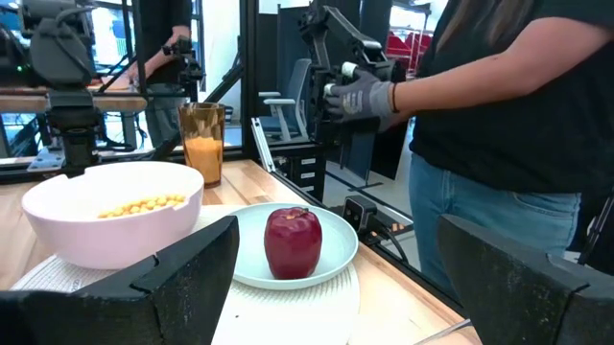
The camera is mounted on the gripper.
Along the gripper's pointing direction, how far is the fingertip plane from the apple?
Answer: 189 millimeters.
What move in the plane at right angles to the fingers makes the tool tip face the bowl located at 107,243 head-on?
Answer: Left: 215 millimeters, down: 116 millimeters.
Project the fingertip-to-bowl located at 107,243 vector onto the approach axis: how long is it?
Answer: 172 millimeters.
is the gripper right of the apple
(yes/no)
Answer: Yes.
